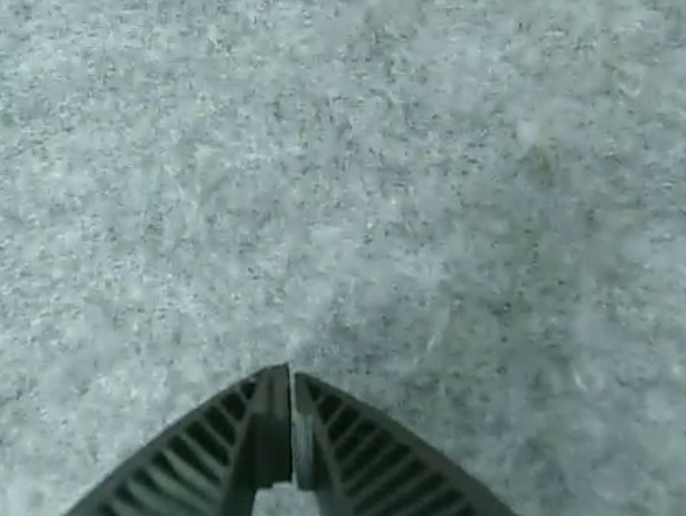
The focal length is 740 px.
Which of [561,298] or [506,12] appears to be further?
[506,12]

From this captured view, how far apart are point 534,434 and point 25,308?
125mm

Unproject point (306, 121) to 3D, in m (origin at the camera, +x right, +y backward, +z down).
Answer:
(-0.010, -0.202, -0.037)

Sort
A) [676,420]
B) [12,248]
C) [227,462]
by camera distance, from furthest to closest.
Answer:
[12,248] → [676,420] → [227,462]

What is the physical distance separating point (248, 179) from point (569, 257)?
3.30 inches

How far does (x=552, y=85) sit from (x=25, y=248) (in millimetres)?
146

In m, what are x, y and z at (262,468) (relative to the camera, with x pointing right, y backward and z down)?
(-0.013, -0.118, 0.033)

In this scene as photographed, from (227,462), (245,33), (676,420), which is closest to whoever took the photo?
(227,462)

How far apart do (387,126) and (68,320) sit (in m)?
0.096

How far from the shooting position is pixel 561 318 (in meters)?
0.178

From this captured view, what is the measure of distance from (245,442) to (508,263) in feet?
0.313

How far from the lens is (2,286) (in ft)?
0.608

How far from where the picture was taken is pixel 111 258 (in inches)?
7.38

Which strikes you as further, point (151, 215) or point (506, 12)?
point (506, 12)

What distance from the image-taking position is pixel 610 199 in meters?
0.190

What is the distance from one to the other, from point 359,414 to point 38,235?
0.114 meters

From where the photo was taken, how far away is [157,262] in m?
0.187

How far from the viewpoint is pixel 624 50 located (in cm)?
20.9

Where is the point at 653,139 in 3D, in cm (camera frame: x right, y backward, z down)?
(8.1, -19.7, -3.1)

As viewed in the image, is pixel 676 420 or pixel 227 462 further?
pixel 676 420

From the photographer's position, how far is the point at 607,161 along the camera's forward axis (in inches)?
7.67

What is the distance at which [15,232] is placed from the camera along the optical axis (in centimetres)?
19.1

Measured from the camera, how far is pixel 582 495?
6.37 inches
